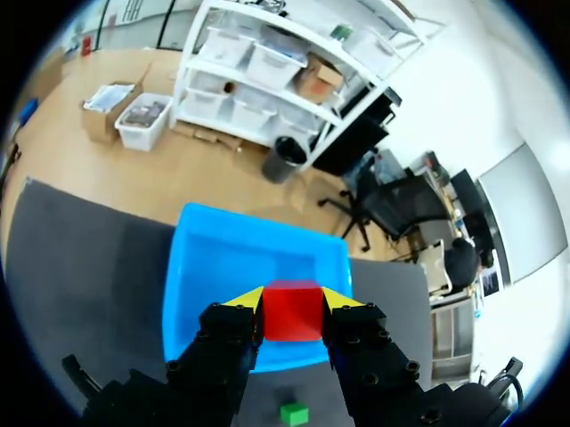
Please tell me the depth of the surface at (x=141, y=149) as seen from the camera. Give it in centimeters.
87.7

Given the surface at (x=286, y=68) and the red cube near (x=292, y=310), return the one closer to the camera.
red cube near (x=292, y=310)

How far into the scene is the surface at (x=199, y=76), counting from the camera, in centimeters?
88.6

Give me the depth of the blue plastic box near (x=240, y=253). Give it in centimeters.
25.4

